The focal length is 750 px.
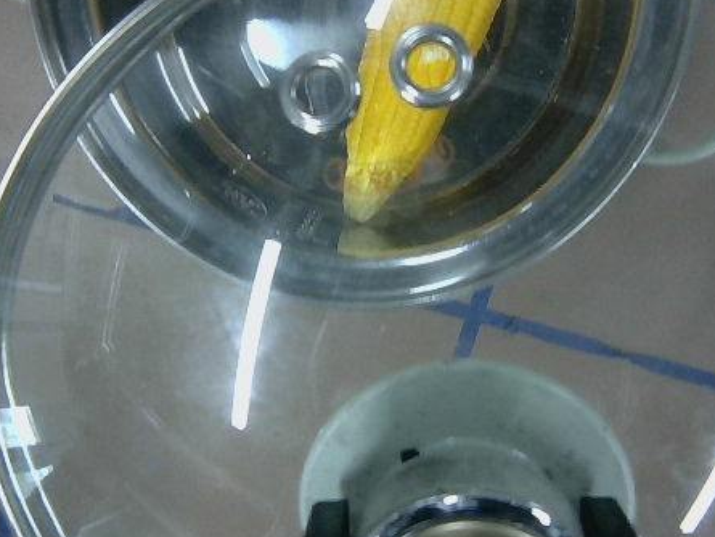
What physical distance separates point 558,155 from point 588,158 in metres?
0.014

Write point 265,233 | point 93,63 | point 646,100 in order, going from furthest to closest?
point 265,233, point 646,100, point 93,63

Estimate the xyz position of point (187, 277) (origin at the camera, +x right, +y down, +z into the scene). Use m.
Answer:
(-0.095, 0.005, 0.428)

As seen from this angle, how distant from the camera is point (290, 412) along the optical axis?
436 mm

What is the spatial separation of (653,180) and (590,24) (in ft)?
0.417

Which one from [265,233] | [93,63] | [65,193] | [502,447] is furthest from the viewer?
[65,193]

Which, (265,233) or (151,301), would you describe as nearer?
(265,233)

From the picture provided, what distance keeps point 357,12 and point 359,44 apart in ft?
0.042

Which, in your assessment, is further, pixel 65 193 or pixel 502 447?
pixel 65 193

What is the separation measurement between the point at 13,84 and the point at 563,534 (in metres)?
0.393

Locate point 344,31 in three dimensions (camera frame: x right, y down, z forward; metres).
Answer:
(-0.005, -0.100, 0.316)

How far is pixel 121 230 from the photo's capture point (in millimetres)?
426

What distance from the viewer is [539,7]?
339mm

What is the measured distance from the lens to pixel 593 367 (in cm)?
44.0

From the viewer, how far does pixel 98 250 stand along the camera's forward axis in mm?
425

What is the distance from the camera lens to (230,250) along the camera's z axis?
1.005 feet

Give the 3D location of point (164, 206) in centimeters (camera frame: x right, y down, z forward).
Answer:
(-7.6, -2.4, 30.2)

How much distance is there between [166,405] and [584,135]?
28.0 cm

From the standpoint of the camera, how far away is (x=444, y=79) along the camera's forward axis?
31.6 cm

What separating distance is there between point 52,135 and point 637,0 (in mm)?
215

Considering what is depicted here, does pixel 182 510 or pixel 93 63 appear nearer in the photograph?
pixel 93 63

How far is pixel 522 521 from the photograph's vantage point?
13.2 centimetres

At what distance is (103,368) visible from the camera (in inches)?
16.76
